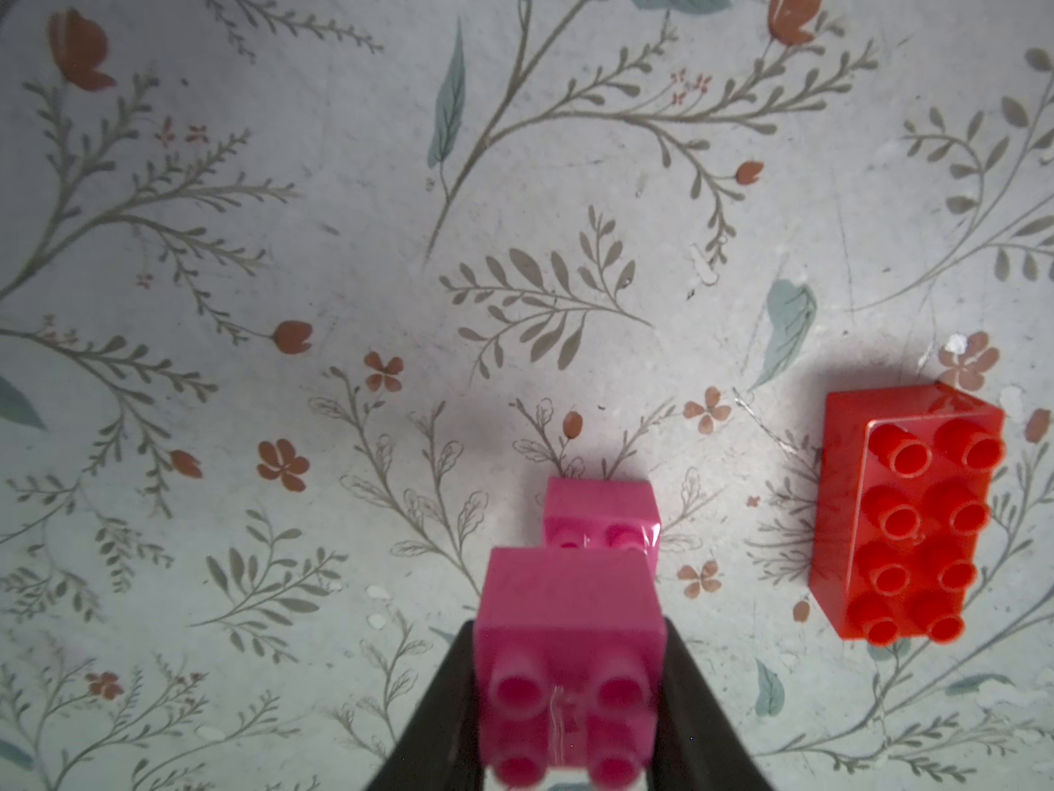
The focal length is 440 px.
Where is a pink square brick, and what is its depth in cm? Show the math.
Position in the image: (597, 515)
Endpoints: (543, 516), (660, 529)
Span in the image = √((660 - 543)² + (529 - 516)²) = 118 px
Actual span ≈ 3.1 cm
Depth = focal length × actual span / span in the image = 440 × 3.1 / 118 = 11.6 cm
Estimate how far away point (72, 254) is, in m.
0.114
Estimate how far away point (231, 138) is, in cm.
10.4
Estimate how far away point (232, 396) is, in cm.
12.5
